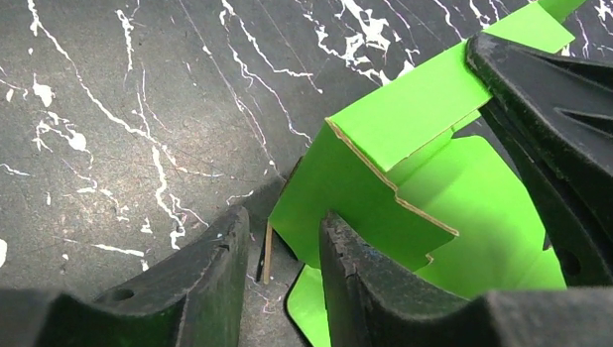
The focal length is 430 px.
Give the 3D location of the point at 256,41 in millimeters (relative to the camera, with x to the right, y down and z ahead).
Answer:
(-24, -64, 205)

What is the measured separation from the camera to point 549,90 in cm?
14.6

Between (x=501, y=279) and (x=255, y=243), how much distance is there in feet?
0.42

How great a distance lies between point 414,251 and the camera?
13.6 cm

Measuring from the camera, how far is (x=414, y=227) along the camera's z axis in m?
0.13

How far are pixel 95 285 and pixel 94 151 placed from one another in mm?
50

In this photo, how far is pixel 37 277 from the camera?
144 millimetres

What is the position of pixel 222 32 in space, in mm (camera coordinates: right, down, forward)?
(-39, -66, 198)

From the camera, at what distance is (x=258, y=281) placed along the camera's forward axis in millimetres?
180

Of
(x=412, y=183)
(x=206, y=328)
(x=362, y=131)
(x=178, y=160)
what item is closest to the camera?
(x=206, y=328)

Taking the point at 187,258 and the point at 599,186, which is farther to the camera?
the point at 599,186

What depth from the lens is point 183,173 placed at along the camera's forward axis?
17.5 centimetres

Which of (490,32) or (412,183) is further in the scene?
(412,183)

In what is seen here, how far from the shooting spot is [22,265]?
5.63 inches

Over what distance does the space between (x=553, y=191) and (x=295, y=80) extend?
122 millimetres

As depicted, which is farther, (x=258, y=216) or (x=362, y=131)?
(x=258, y=216)

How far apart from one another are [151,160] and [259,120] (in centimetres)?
5.2

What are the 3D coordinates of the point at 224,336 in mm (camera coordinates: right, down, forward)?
(-19, 38, 100)

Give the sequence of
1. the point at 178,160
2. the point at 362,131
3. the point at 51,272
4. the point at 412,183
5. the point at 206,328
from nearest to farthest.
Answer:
the point at 206,328, the point at 362,131, the point at 51,272, the point at 178,160, the point at 412,183

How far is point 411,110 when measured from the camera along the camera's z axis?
133 mm

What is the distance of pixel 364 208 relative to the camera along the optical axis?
136 millimetres

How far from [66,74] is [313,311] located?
140 mm

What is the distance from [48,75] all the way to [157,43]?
46 mm
